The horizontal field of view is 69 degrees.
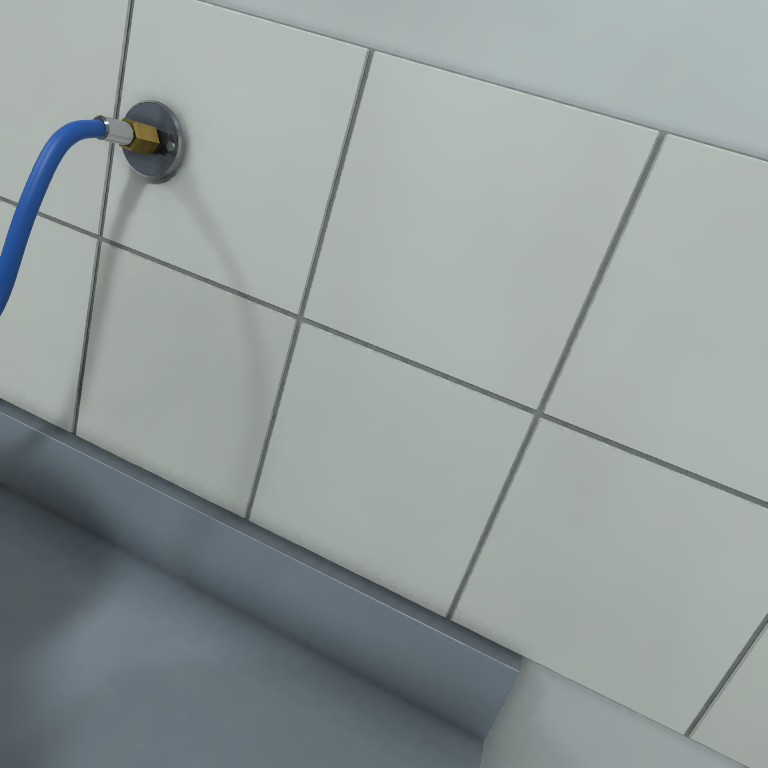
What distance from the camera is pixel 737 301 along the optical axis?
0.264m

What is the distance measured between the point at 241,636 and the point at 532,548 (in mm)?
200

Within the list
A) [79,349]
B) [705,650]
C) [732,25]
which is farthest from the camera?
[79,349]

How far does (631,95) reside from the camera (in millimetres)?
260

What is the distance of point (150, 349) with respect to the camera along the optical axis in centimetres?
37.4

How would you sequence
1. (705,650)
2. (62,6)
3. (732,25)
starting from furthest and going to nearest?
1. (62,6)
2. (705,650)
3. (732,25)

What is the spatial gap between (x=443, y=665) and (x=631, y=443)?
18.1 cm

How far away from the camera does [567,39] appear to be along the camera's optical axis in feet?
0.862

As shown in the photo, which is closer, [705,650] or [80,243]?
[705,650]

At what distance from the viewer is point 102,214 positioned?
0.361m

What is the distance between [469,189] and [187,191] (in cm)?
17.2

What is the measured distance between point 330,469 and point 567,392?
0.152 metres

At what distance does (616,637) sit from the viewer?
1.058 ft

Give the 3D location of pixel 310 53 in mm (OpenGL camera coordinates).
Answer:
(-39, 176, -296)

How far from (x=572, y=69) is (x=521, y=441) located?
7.43 inches

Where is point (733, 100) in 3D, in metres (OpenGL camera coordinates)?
(0.157, 0.127, -0.249)

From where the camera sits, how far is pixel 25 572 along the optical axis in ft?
1.193

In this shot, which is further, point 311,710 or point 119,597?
point 119,597

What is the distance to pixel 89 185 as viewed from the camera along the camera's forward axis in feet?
1.173

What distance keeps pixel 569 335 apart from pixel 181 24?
10.91 inches

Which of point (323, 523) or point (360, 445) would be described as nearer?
point (360, 445)

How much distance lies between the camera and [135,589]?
1.241 ft

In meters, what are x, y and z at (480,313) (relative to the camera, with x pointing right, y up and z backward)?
(0.052, 0.038, -0.302)
